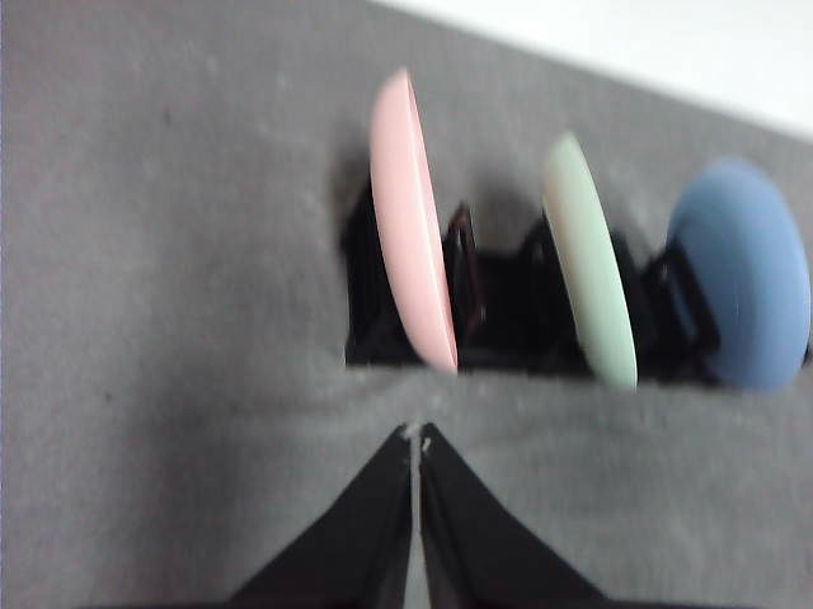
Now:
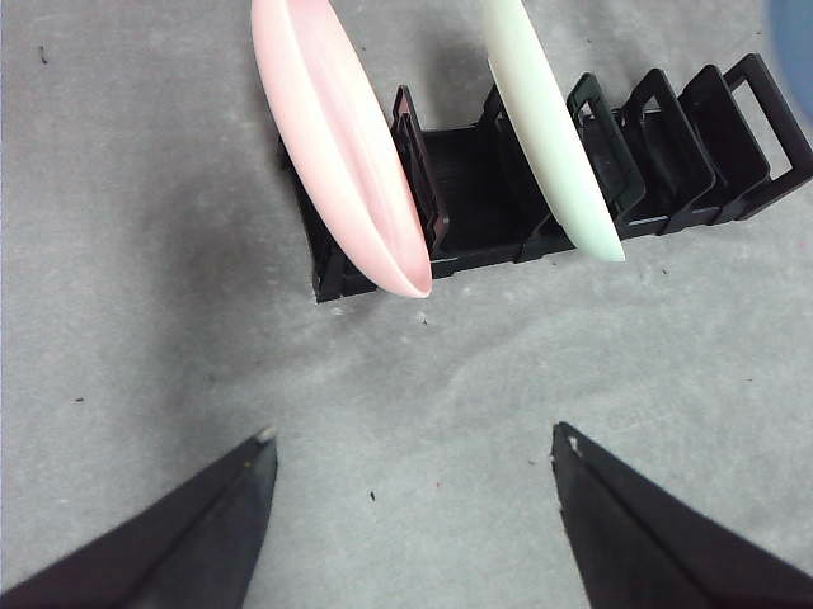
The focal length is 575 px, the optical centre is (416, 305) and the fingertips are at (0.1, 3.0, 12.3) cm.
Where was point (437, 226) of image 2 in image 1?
[472, 322]
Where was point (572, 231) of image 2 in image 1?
[593, 352]
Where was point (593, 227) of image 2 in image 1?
[617, 350]
